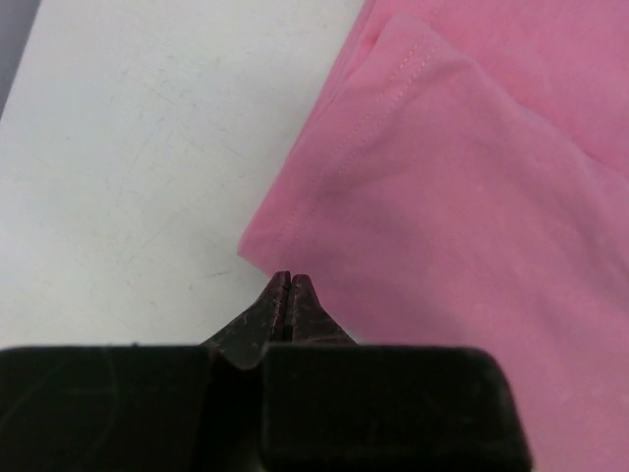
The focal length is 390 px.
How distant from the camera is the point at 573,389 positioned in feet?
0.474

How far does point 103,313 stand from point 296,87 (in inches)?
6.32

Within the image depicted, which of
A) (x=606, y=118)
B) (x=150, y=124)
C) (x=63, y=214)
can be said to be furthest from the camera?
(x=63, y=214)

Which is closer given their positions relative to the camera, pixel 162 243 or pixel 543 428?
pixel 543 428

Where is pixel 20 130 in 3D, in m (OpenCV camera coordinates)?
(-0.168, -0.064, 0.224)

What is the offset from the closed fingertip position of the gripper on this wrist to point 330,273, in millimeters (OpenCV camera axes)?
(16, -2, 20)

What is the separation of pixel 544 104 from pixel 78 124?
22.5 cm

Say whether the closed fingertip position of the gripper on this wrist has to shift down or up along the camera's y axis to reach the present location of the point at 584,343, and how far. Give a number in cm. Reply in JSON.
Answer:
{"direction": "down", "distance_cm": 2.2}

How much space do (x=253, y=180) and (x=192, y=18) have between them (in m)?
0.084

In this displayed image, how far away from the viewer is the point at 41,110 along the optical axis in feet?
0.714

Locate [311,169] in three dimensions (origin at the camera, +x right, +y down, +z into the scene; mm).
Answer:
(2, -30, 167)

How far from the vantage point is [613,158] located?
13.4cm

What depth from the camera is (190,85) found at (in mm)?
186

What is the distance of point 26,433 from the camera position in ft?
0.100

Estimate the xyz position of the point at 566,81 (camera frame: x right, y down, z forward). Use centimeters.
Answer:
(9.3, -5.7, 13.7)

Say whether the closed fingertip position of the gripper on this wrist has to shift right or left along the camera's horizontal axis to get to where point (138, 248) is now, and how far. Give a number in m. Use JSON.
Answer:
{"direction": "left", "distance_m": 0.084}

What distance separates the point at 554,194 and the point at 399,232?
0.057 m

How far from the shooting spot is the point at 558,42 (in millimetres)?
136

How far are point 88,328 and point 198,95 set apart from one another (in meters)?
0.145

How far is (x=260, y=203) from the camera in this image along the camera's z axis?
179mm

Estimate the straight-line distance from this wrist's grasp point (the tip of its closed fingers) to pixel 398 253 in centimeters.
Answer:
4.6

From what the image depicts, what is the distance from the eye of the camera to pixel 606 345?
14.0 centimetres

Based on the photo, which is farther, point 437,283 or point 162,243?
point 162,243

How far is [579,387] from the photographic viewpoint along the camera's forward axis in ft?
0.471

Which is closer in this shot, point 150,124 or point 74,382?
point 74,382

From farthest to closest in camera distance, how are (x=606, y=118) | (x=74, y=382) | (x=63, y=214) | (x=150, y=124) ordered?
(x=63, y=214) → (x=150, y=124) → (x=606, y=118) → (x=74, y=382)

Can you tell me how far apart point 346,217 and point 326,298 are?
0.037 metres
